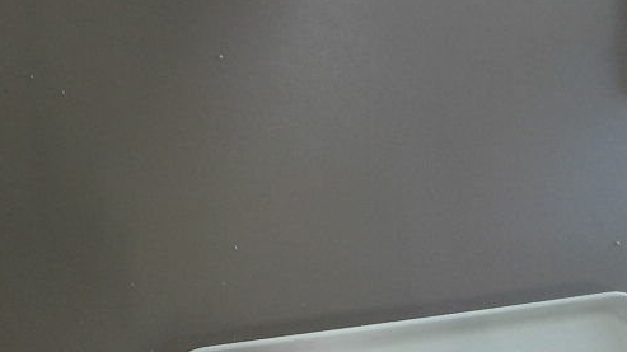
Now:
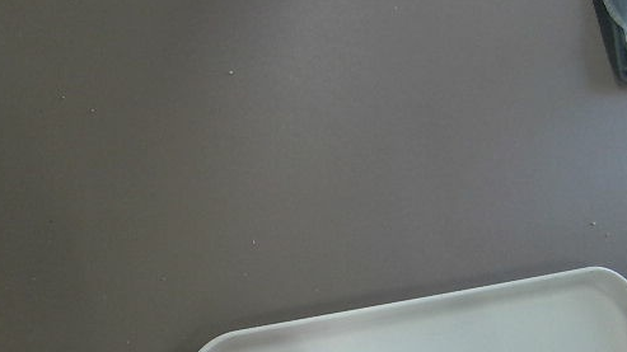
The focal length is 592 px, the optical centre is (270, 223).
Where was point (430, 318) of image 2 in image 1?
[429, 341]
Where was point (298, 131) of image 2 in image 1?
[292, 126]
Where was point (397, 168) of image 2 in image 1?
[401, 172]
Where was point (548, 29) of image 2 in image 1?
[579, 26]
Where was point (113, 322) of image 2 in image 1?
[72, 330]
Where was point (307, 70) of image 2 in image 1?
[306, 59]
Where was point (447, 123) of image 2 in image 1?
[460, 125]
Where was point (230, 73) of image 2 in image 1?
[221, 58]
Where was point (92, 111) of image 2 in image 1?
[63, 93]
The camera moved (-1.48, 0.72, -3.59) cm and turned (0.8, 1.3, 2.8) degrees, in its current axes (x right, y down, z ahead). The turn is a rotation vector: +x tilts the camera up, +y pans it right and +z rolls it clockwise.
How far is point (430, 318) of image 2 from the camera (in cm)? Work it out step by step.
In image 1: (429, 341)
Lens distortion: small
Corrected for the turn = (429, 341) rotated by (-0.8, -1.3, -2.8) degrees = (421, 341)
Shift in y = 341 − 318 = 23 px
Pixels from centre = 341 − 223 = 118 px
Depth = (focal length × move down − pixels from centre × move ahead) / shift = (592 × 0.72 − 118 × (-3.59)) / 23 = (426.24 − (-423.62)) / 23 = 849.86 / 23 = 37.0 cm
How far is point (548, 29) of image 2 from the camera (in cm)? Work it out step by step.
In image 1: (579, 26)
Lens distortion: small
Corrected for the turn = (579, 26) rotated by (-0.8, -1.3, -2.8) degrees = (551, 23)
Shift in y = 23 − 29 = -6 px, too small to triangulate
Depth by eye ≈ 43.7 cm
